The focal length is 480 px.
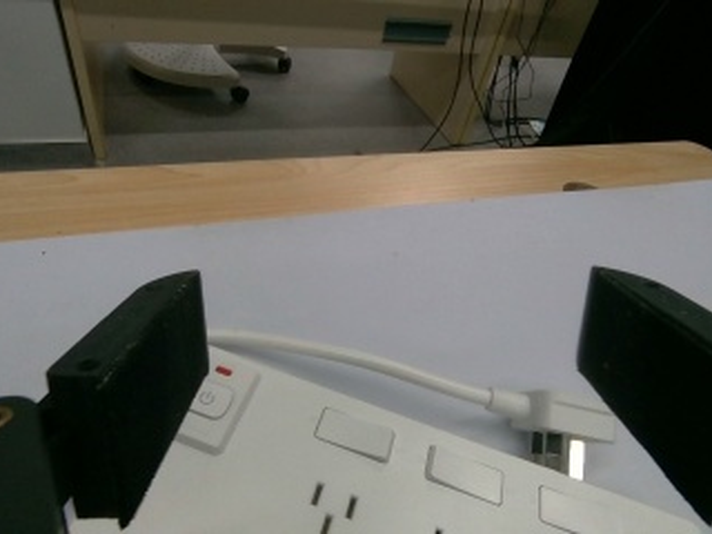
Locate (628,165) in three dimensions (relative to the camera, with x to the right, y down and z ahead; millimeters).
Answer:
(284, -105, 509)

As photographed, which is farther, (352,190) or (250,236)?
(352,190)

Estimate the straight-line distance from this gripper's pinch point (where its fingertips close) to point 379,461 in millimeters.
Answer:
94

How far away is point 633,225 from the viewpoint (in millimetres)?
385

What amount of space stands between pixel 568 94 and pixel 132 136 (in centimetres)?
129.5

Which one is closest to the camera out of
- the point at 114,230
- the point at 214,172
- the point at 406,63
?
the point at 114,230

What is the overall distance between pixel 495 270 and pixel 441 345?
0.080m

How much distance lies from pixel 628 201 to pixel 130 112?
1.580 meters

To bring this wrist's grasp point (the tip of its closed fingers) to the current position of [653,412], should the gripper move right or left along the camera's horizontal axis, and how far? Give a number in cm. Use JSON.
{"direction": "right", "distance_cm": 4.4}

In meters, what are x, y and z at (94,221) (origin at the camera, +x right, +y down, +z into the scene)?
(-0.171, -0.030, 0.310)

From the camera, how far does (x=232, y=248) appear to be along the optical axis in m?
0.285

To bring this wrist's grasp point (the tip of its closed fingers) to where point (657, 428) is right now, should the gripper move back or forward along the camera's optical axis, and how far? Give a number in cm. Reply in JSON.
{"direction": "back", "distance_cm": 3.2}

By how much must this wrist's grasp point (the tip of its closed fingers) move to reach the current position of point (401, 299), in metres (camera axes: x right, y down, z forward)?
(0.020, 0.011, 0.167)

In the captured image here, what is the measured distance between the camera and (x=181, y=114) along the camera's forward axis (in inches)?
63.39

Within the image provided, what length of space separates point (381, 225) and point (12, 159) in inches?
51.51

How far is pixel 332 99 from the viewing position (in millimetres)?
1890

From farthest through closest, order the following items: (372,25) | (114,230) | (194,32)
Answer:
1. (372,25)
2. (194,32)
3. (114,230)

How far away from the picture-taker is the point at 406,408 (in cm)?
23.0

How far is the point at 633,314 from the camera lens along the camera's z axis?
87 millimetres

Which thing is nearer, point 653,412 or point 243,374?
point 653,412

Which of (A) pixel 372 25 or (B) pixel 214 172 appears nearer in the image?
(B) pixel 214 172

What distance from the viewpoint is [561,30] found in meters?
1.522

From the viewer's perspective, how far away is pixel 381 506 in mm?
170

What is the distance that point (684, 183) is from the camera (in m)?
0.456

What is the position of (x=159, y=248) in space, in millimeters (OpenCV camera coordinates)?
(-113, -11, 273)

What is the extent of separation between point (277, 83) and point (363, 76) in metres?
0.407

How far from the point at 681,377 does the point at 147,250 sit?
0.259 m
